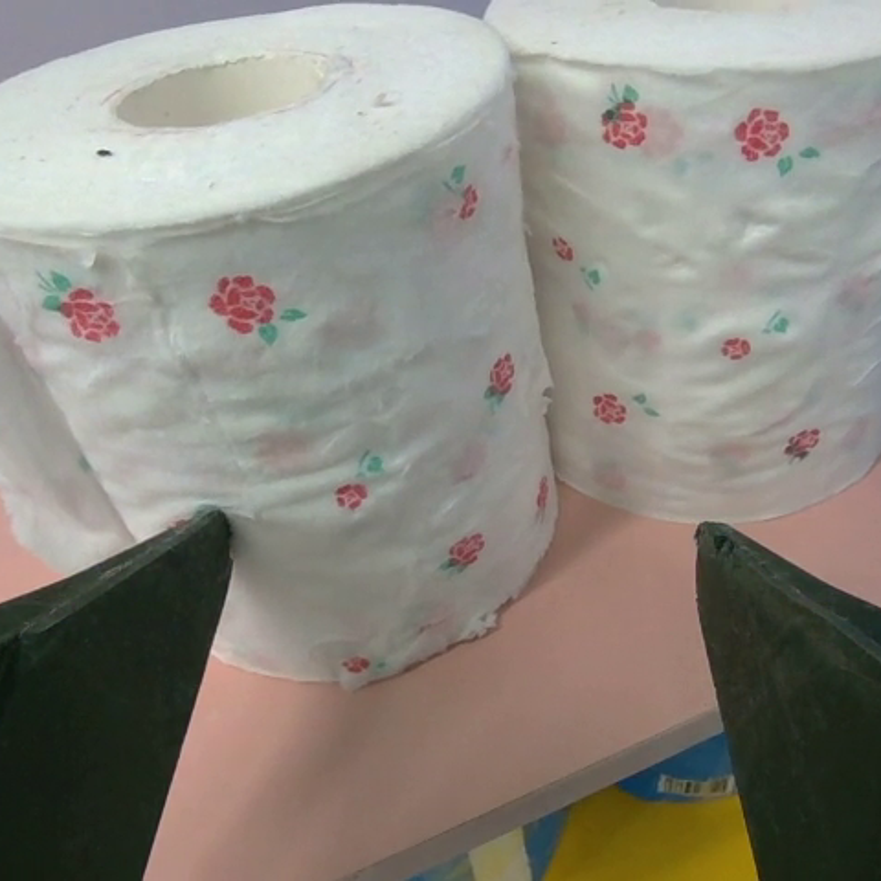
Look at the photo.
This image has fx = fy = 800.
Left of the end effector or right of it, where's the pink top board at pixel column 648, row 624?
right
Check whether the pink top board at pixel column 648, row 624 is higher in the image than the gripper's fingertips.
no
